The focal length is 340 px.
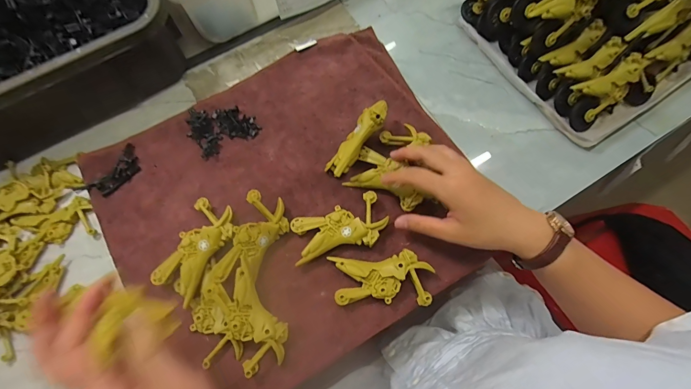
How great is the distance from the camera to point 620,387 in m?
0.181

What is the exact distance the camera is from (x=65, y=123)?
0.406 metres

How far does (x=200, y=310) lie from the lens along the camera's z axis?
0.340 meters

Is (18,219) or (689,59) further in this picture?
(689,59)

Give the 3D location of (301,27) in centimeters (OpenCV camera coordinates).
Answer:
(-6.1, -23.3, 46.6)

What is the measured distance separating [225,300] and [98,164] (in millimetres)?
228

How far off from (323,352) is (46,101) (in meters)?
0.417

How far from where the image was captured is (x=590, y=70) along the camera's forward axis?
38.9 centimetres

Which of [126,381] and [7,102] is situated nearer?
[126,381]

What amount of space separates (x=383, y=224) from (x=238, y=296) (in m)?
0.162

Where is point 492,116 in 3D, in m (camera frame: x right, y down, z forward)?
(0.184, -0.097, 0.421)

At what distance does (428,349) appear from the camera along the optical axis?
370 millimetres

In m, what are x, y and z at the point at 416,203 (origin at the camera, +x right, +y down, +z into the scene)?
(0.075, 0.009, 0.357)

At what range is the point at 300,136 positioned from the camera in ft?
1.330

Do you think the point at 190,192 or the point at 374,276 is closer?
the point at 374,276

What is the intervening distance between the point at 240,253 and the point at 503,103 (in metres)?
0.363

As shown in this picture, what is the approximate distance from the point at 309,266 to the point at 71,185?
11.46 inches

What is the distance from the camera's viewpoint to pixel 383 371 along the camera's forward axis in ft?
1.324

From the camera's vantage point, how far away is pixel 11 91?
1.055 ft

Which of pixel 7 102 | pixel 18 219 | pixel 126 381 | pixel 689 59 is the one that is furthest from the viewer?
pixel 689 59

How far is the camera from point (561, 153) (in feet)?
1.302

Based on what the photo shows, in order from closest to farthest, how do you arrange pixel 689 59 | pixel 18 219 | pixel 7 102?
pixel 7 102
pixel 18 219
pixel 689 59

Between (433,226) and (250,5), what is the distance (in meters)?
0.346
